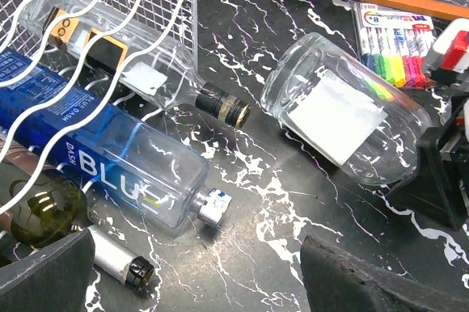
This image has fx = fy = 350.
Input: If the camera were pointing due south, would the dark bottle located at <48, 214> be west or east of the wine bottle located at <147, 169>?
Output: East
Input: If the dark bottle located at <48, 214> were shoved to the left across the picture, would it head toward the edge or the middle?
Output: The edge
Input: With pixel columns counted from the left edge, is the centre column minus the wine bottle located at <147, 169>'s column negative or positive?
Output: Positive
